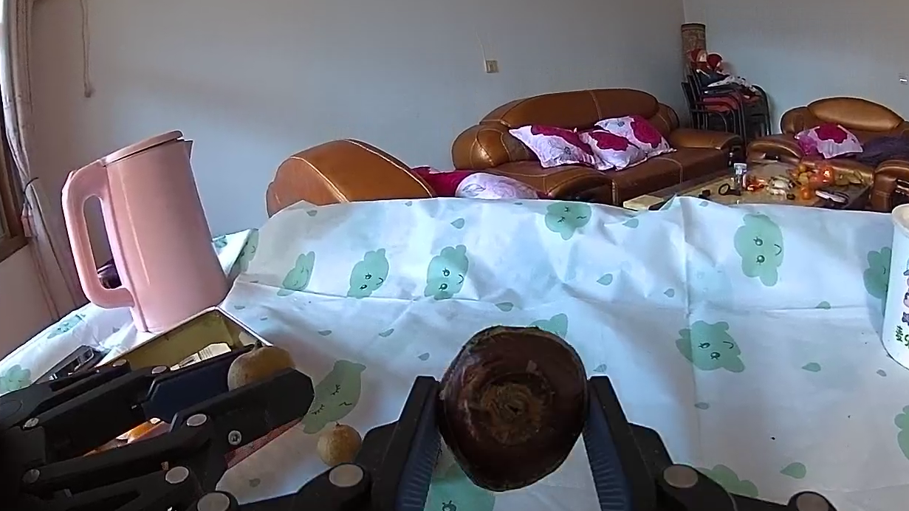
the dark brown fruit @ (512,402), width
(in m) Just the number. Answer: 0.037
